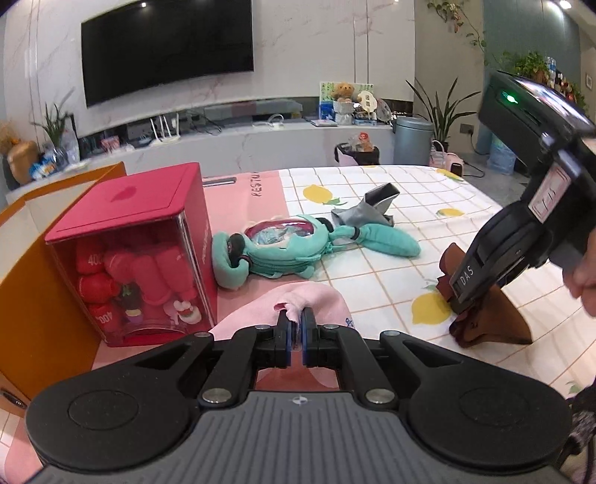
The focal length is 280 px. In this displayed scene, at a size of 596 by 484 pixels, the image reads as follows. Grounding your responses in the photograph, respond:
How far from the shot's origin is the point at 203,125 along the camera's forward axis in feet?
5.332

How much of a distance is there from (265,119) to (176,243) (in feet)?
5.832

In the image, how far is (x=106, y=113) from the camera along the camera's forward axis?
1.409 meters

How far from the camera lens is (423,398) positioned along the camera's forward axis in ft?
0.179

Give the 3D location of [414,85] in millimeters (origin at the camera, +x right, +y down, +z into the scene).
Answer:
(835, -1190, 1660)

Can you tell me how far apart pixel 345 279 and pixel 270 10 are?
6.021ft

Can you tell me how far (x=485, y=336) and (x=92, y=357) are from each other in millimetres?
328

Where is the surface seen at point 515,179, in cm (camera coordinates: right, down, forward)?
(184.3, -59.0, 180.0)

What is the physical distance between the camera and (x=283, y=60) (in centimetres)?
148.0

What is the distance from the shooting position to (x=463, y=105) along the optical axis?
5.807ft

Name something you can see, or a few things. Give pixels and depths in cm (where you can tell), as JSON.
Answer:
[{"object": "red box", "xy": [142, 238], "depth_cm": 15.8}, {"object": "pink cloth", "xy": [298, 298]}]

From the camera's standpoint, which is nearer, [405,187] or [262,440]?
[262,440]

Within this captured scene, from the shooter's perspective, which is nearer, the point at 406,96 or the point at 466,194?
the point at 466,194

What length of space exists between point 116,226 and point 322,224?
0.209 meters

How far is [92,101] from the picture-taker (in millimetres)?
1258

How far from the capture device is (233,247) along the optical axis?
26.5 cm

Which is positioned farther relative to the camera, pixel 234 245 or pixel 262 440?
pixel 234 245

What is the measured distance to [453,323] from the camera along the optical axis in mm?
197
